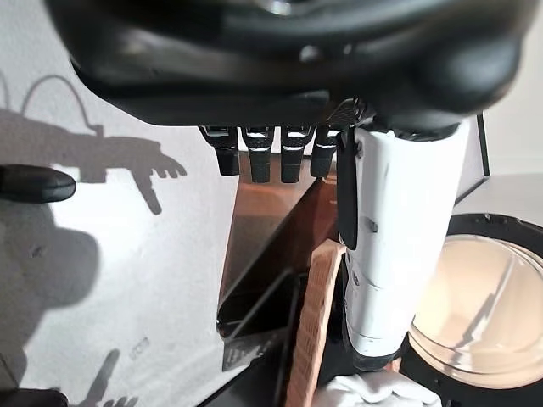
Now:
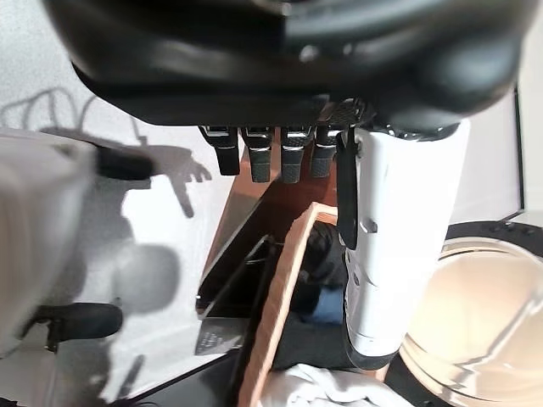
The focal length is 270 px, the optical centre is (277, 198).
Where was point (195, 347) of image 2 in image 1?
[222, 365]
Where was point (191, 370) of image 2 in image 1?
[221, 387]
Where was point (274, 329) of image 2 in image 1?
[315, 356]
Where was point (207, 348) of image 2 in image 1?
[233, 363]
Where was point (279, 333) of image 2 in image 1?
[320, 359]
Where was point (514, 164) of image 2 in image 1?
[475, 137]
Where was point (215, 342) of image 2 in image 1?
[239, 357]
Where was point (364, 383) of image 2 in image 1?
[390, 381]
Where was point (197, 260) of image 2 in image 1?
[212, 288]
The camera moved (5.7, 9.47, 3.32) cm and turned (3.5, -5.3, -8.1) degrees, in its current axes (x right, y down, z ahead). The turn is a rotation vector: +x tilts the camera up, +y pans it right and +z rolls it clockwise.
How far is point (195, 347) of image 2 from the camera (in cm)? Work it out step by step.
Same point in image 1: (222, 365)
Lens distortion: small
With the camera's turn undone = (222, 365) rotated by (-3.5, 5.3, 8.1) degrees = (221, 377)
Parallax in y = 377 − 347 = 30 px
Pixels from centre = 377 − 198 = 179 px
Depth = (focal length × move down − pixels from centre × move ahead) / parallax = (270 × 9.47 − 179 × 3.32) / 30 = (2556.9 − 594.28) / 30 = 1962.62 / 30 = 65.4 cm
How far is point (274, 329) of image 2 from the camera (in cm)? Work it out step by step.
Same point in image 1: (315, 356)
Lens distortion: small
With the camera's turn undone = (315, 356) rotated by (-3.5, 5.3, 8.1) degrees = (318, 387)
Parallax in y = 387 − 329 = 58 px
Pixels from centre = 387 − 198 = 189 px
Depth = (focal length × move down − pixels from centre × move ahead) / parallax = (270 × 9.47 − 189 × 3.32) / 58 = (2556.9 − 627.48) / 58 = 1929.42 / 58 = 33.3 cm
